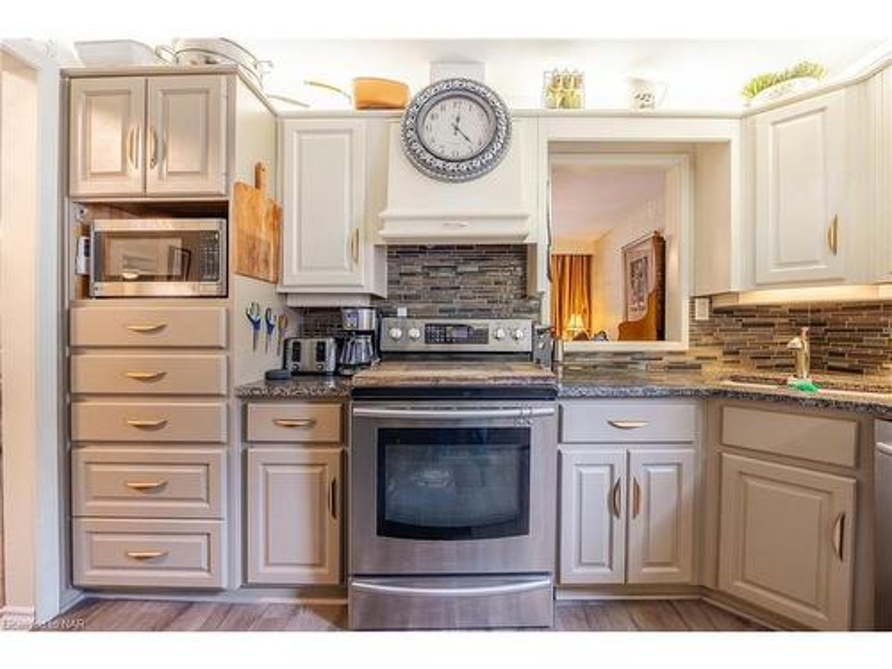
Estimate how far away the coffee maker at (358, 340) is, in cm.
211.5
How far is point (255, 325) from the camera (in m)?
1.851
